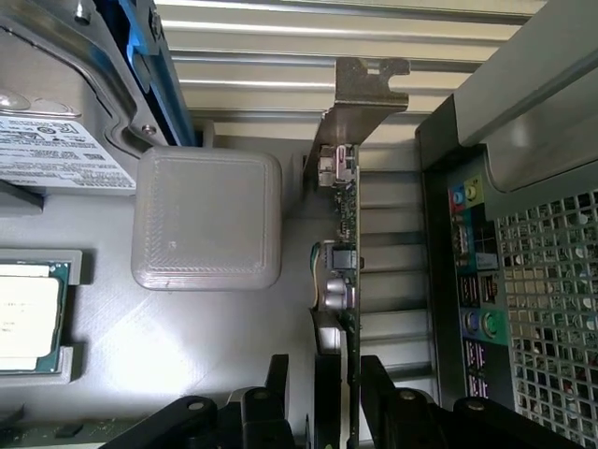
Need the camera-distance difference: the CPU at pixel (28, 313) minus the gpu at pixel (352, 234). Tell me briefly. Looks like 4.1 cm.
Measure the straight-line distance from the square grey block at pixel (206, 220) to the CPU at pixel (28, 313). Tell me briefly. About 15.9 cm apart.
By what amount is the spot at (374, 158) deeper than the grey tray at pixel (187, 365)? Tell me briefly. Approximately 4.0 cm.
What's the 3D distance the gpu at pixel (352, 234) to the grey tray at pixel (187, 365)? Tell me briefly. About 12.2 cm.
